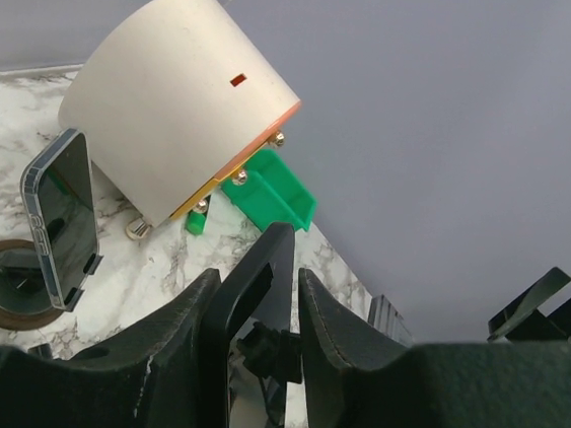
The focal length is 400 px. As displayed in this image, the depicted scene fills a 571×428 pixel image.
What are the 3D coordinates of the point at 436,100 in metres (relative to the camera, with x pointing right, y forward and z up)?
(0.298, 0.794, 0.222)

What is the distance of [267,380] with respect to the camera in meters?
0.123

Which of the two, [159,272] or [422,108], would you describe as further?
[422,108]

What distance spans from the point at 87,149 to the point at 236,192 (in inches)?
16.29

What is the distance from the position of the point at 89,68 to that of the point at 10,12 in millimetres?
143

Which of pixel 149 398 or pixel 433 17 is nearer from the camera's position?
pixel 149 398

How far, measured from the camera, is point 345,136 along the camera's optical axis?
2.878 ft

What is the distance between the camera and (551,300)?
1.501 ft

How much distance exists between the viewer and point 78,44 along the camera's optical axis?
57.2 centimetres

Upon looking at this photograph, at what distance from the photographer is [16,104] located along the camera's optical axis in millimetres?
482

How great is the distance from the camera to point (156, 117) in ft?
1.292

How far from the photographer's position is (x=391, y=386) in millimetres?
42

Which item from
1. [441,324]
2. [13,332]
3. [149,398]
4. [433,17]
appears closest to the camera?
[149,398]

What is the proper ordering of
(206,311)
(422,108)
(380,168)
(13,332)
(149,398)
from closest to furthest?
(149,398) → (206,311) → (13,332) → (422,108) → (380,168)

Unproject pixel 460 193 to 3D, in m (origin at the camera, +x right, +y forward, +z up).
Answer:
(0.372, 0.851, 0.044)

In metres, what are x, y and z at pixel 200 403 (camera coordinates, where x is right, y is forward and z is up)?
(-0.024, 0.110, -0.053)

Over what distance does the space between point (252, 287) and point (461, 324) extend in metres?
1.003

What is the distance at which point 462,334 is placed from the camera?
0.984m

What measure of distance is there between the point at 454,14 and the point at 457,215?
0.396m

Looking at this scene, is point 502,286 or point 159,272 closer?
point 159,272

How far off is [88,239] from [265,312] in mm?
288

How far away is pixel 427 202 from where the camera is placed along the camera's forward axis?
0.879m

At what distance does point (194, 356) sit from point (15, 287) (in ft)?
1.135
